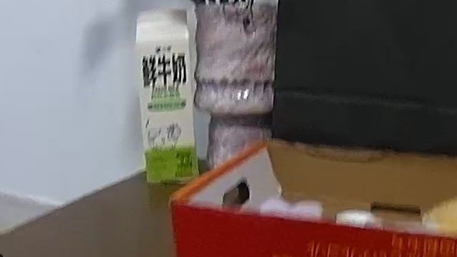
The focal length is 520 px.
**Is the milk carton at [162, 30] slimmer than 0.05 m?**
no

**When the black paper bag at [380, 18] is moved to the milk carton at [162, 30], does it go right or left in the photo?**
left

